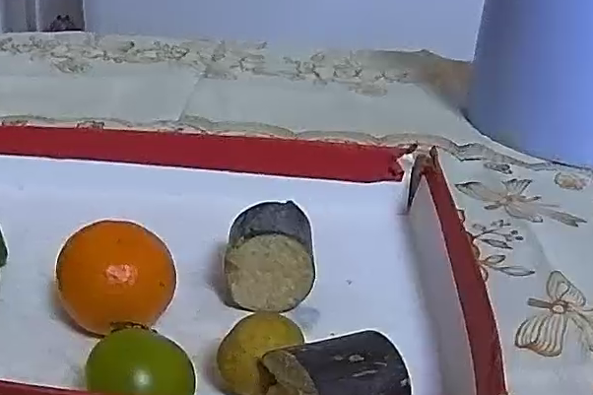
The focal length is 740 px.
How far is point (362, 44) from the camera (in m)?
1.15
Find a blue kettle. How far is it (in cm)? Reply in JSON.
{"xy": [579, 72], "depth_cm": 42.7}
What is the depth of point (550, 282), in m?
0.31
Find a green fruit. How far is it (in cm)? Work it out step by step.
Location: (130, 361)
Endpoints: (87, 357), (193, 368)
Apparent span = √((193 - 87)² + (368 - 357)²) = 107 px
Real span ≈ 3.2 cm
Distance = focal length × real span / apparent span = 740 × 3.2 / 107 = 22.1 cm
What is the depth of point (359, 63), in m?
0.63
